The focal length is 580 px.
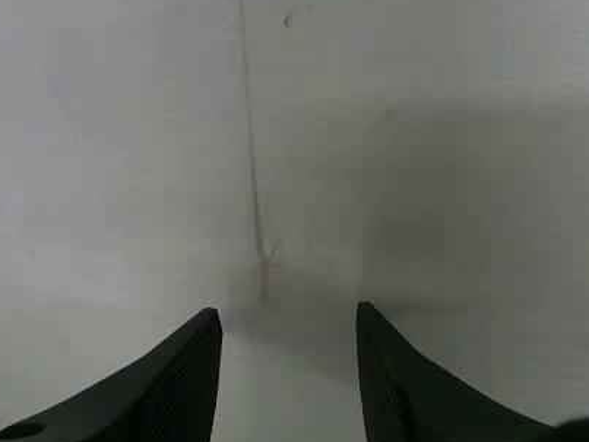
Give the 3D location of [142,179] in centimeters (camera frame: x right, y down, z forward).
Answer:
(-4.4, -1.2, 16.8)

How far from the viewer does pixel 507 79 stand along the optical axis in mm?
120

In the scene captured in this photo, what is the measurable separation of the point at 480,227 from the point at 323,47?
0.055 meters

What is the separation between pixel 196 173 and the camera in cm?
15.9

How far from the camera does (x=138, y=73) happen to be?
0.158 metres

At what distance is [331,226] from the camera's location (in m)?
0.147

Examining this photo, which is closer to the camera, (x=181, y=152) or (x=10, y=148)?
(x=181, y=152)

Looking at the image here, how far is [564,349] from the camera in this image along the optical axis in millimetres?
130

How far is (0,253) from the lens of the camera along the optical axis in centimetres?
20.5

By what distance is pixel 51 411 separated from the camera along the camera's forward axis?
8.5cm

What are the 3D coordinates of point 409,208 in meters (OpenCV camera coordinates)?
(0.028, -0.003, 0.137)

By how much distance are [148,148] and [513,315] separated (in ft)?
0.349

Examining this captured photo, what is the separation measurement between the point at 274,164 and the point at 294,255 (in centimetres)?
2.5

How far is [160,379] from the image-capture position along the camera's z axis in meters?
0.096

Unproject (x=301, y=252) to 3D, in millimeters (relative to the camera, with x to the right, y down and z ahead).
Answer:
(2, 8, 152)

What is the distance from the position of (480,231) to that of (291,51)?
6.1cm

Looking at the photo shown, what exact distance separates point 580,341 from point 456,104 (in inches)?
2.38

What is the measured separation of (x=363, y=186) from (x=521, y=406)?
0.066 metres

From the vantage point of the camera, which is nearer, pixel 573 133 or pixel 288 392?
pixel 573 133

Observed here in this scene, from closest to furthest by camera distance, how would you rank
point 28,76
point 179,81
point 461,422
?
point 461,422
point 179,81
point 28,76

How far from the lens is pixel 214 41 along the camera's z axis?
0.480 ft

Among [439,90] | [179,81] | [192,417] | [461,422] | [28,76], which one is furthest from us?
[28,76]

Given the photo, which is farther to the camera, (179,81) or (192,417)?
(179,81)
